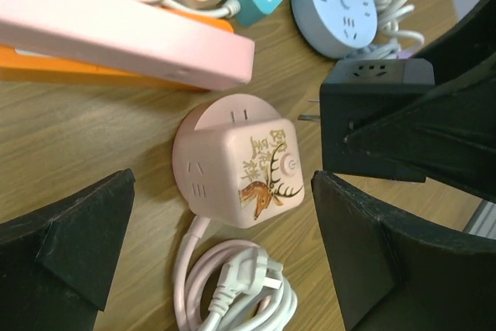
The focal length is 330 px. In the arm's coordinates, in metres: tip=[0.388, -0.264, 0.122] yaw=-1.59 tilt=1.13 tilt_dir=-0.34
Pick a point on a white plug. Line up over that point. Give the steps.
White plug: at (236, 165)
Spot straight below the gripper: (147, 180)
Gap right in the picture ≈ 0.018 m
Gap up in the picture ≈ 0.006 m
Picture right, in the arm's axes = (cos(yaw), sin(yaw)) = (cos(-1.59), sin(-1.59)) = (-0.019, -1.000)
Picture up, in the arm's axes = (-sin(yaw), cos(yaw)) = (1.000, -0.019)
Move = gap right · picture right + gap up · picture up = 0.018 · (-0.019, -1.000) + 0.006 · (1.000, -0.019) = (0.006, -0.018) m
New position = tip + move = (0.388, -0.264) + (0.006, -0.018) = (0.394, -0.282) m
Length of the move = √(0.006² + (-0.018)²) = 0.019 m
Lined up before the move (within 0.02 m)? 0.019 < 0.02, so yes
